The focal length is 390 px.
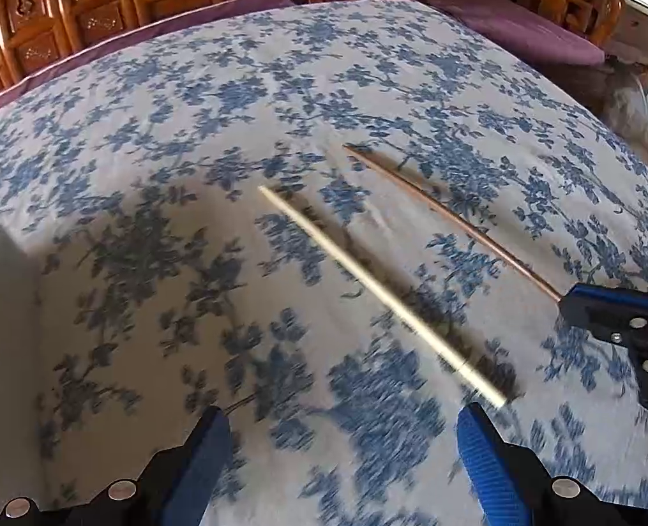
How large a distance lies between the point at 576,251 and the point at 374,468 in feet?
0.63

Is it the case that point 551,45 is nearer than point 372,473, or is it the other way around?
point 372,473

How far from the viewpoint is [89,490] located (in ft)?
0.47

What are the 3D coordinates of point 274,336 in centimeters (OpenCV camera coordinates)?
(-2.5, 3.6, 19.2)

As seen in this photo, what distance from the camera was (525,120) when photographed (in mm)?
321

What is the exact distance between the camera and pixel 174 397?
0.568 ft

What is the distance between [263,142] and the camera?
293 mm

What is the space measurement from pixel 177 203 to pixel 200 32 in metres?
0.39

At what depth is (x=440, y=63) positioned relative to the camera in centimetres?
39.1

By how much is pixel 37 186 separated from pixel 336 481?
1.137 feet

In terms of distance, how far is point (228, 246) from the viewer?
0.750ft

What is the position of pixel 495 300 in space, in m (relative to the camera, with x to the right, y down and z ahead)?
(0.095, 0.019, 0.202)

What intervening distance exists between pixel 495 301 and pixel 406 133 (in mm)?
159

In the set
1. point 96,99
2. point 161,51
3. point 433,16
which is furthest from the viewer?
point 433,16

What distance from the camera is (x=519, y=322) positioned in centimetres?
19.2

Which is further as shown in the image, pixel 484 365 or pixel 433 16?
pixel 433 16

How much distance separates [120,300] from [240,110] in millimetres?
199

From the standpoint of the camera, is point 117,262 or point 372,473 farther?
point 117,262

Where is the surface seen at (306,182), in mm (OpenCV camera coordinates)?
(-12, -54, 261)

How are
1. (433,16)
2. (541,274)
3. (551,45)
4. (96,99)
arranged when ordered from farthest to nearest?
(551,45) → (433,16) → (96,99) → (541,274)

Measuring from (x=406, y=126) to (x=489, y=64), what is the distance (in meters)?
0.21

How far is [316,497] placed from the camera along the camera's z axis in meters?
0.14

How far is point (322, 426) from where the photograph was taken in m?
0.16
